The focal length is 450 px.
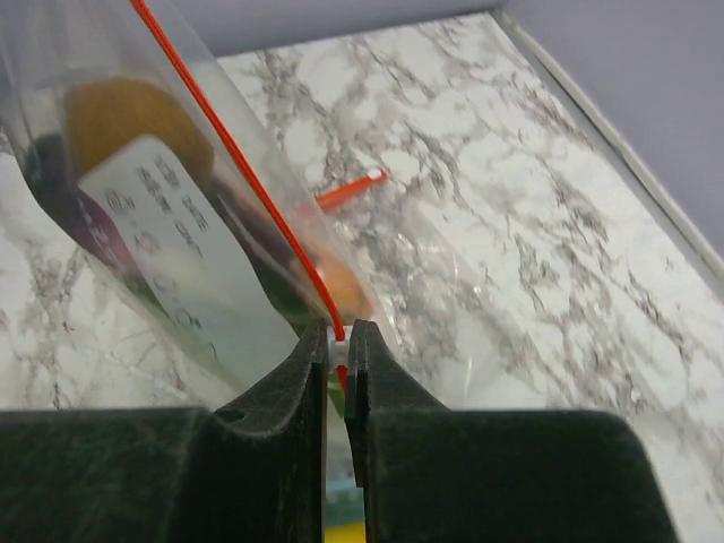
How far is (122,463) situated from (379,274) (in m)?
0.424

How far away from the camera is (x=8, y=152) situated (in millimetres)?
524

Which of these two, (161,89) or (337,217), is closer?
(161,89)

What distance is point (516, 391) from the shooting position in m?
0.398

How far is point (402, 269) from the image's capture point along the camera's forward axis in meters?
0.458

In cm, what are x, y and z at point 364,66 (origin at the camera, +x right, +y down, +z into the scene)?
(0.1, -29.1, 62.1)

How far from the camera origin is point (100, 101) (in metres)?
0.153

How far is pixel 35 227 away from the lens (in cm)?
47.1

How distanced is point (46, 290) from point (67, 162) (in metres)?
0.341

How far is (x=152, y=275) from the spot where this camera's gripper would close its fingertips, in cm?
8.5

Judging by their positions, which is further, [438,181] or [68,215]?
[438,181]

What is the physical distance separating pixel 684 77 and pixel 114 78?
558mm

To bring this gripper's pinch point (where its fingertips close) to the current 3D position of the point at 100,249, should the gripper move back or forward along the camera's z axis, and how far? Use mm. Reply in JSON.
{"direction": "forward", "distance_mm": 33}

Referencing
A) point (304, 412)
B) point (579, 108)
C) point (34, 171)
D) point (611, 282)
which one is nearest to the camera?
point (304, 412)

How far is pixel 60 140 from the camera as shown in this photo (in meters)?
0.163

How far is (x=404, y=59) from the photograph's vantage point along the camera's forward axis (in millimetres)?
632

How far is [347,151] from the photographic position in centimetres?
53.9

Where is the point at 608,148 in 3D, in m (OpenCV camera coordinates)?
(0.308, -0.158, 0.557)

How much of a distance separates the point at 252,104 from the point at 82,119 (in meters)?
0.451

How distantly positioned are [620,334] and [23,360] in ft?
1.836

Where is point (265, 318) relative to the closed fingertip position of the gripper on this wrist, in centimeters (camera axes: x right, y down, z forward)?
(-3.1, -0.1, 2.2)

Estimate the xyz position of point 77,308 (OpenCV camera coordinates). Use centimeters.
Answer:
(-27.7, 3.3, 42.6)

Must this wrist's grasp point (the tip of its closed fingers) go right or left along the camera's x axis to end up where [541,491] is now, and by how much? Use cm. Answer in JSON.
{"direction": "right", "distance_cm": 1.9}

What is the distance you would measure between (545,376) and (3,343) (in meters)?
0.500

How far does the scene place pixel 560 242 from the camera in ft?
1.579

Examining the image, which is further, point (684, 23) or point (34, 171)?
point (684, 23)

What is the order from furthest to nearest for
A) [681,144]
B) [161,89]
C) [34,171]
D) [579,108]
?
[579,108], [681,144], [34,171], [161,89]
